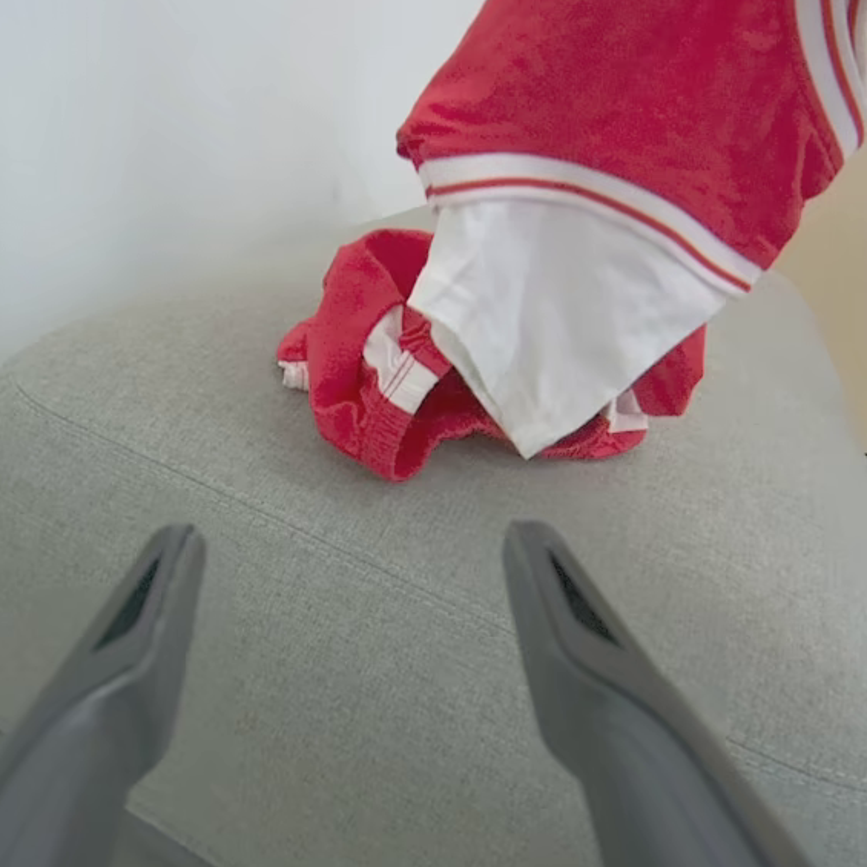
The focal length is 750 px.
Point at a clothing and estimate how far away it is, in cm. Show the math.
Location: (643, 109)
Edge pixels: (484, 5), (790, 235)
Span in pixels = √((790 - 484)² + (235 - 5)²) = 383 px
Real span ≈ 14.6 cm
Distance = focal length × real span / span in pixels = 750 × 14.6 / 383 = 28.6 cm
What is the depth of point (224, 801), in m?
0.40
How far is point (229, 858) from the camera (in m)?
0.42
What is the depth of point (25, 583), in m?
0.40
